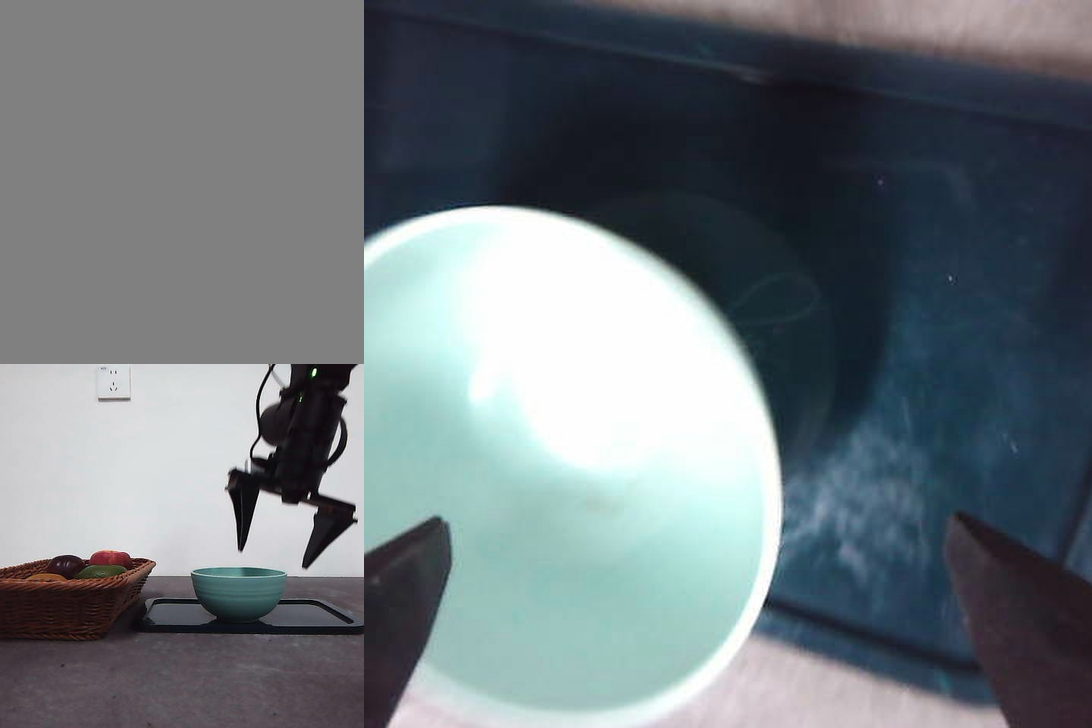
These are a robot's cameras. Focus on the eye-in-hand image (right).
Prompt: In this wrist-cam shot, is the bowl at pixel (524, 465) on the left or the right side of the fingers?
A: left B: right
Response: A: left

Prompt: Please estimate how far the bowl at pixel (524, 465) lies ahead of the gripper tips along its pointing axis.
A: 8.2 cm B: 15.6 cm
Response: A: 8.2 cm

